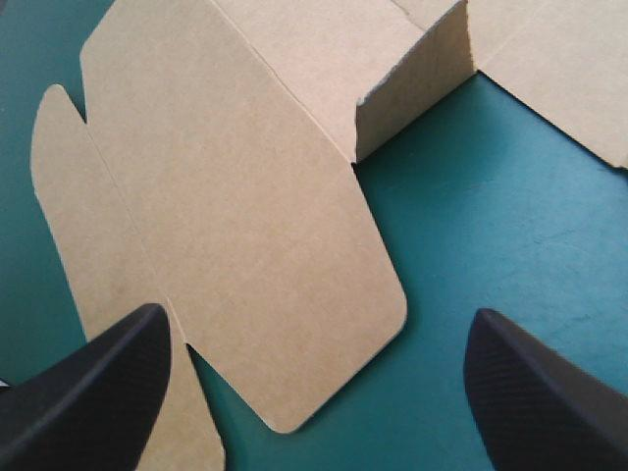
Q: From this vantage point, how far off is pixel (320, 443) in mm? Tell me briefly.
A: 290 mm from the camera.
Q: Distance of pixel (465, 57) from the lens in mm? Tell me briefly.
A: 284 mm from the camera.
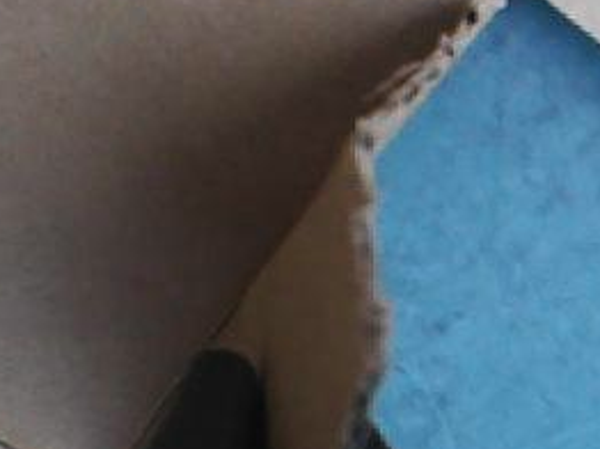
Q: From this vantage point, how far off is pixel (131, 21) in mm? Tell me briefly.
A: 159 mm from the camera.
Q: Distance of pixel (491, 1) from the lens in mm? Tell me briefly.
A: 164 mm from the camera.
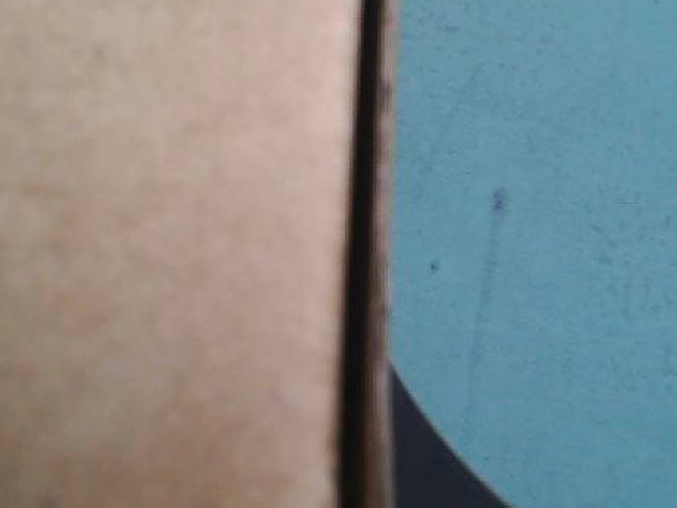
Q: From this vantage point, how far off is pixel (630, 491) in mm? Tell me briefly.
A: 265 mm from the camera.
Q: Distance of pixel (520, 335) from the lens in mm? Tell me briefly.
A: 274 mm from the camera.
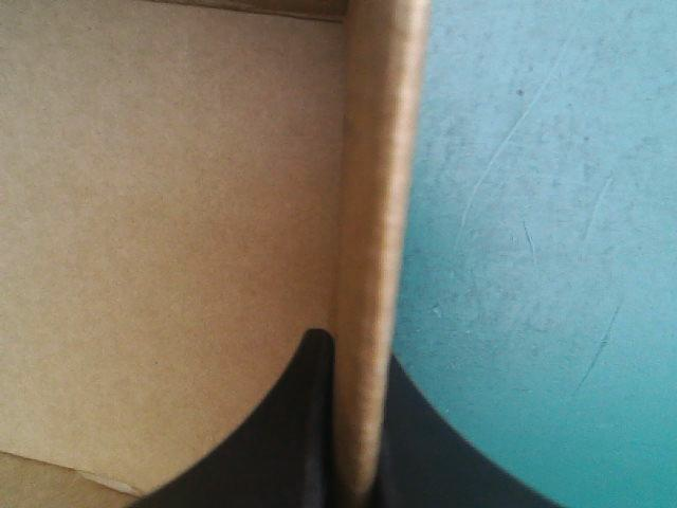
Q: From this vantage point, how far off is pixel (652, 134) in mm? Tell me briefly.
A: 205 mm from the camera.
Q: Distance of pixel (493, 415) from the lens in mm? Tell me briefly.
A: 223 mm from the camera.
